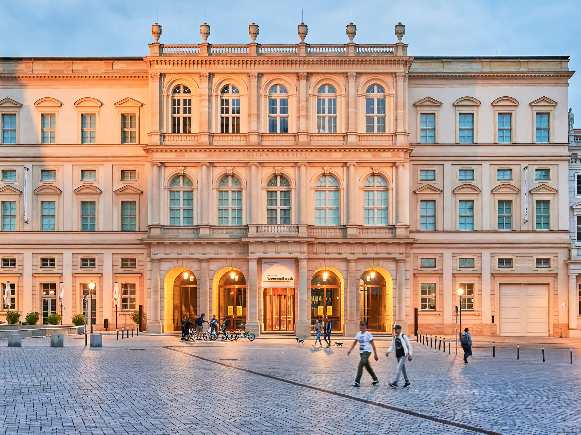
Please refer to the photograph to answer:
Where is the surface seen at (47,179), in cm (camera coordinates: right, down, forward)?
(-1889, -297, 5504)

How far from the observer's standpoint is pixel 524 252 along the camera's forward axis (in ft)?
179

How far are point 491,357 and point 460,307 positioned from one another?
1336 cm

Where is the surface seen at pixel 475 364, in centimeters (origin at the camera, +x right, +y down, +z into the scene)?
(810, 648, 3132)

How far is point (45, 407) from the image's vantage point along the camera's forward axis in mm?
17802

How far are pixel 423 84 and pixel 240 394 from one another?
39926mm

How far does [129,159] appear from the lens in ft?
180

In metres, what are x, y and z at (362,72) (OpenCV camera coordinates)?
(5.29, -10.70, 52.55)

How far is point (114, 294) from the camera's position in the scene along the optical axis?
48766mm

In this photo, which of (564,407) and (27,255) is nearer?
(564,407)

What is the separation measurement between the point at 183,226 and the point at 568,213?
29.8 m

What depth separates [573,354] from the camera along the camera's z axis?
39230 millimetres

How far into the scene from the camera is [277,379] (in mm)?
24481

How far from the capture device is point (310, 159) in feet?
171

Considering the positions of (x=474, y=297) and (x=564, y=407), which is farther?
(x=474, y=297)

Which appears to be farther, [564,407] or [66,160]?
[66,160]

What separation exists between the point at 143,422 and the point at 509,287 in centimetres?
4342

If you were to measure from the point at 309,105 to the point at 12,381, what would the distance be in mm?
34579

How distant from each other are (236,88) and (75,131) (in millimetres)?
13126

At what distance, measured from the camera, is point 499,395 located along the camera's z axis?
69.4 feet

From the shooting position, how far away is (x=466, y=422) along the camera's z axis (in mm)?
16452
